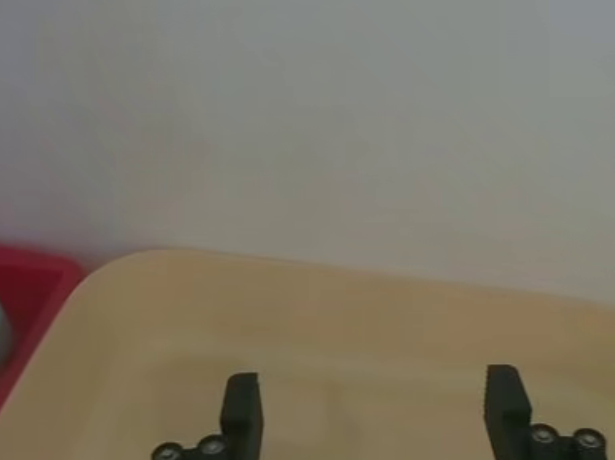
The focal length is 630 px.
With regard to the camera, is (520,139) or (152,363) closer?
(520,139)

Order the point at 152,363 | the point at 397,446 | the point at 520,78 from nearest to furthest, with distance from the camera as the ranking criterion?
the point at 520,78
the point at 397,446
the point at 152,363

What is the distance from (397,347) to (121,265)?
18.2 centimetres

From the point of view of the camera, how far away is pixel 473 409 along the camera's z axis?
39.6 centimetres

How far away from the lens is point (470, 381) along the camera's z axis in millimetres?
409

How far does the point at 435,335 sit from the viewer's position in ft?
1.321

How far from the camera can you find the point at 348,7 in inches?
11.34

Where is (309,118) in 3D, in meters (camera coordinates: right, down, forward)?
(0.002, -0.057, 0.329)

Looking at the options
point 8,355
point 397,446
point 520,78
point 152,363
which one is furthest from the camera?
point 152,363

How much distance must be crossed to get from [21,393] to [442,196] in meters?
0.240

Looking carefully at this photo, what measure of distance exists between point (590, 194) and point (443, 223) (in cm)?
8.1

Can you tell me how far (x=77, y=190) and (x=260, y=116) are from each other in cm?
12.6

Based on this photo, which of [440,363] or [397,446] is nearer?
[397,446]

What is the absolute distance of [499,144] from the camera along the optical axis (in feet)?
1.047

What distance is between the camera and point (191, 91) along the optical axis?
0.328 metres

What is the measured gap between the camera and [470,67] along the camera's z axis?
296 mm

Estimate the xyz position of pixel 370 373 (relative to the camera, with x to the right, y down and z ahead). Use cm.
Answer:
(4.2, 9.6, 41.0)

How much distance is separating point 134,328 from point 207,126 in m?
0.146

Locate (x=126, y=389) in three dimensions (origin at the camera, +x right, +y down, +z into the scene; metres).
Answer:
(-0.114, 0.101, 0.396)

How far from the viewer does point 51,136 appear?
0.358 meters

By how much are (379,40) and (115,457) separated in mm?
273

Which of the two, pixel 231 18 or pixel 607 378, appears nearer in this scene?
pixel 231 18

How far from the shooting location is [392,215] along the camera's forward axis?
1.184ft
